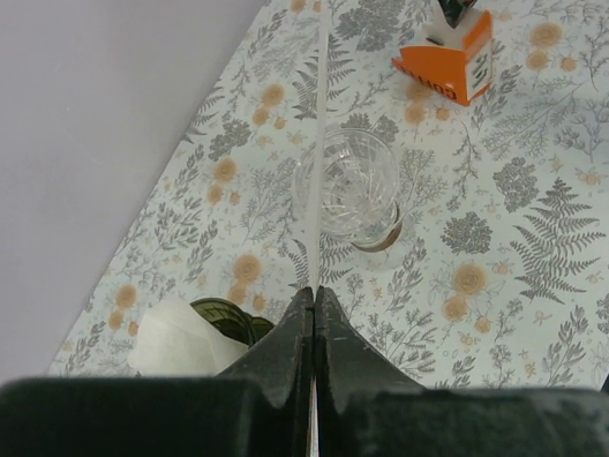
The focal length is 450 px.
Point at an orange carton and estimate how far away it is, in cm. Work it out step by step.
Position in the image: (456, 67)
Edges: (424, 29), (491, 68)
Span in the image = √((491 − 424)² + (68 − 29)²) = 78 px
Real span ≈ 10.3 cm
Distance = focal length × real span / span in the image = 450 × 10.3 / 78 = 59.4 cm
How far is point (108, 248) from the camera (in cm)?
75.4
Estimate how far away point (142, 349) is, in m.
0.424
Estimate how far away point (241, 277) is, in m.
0.675
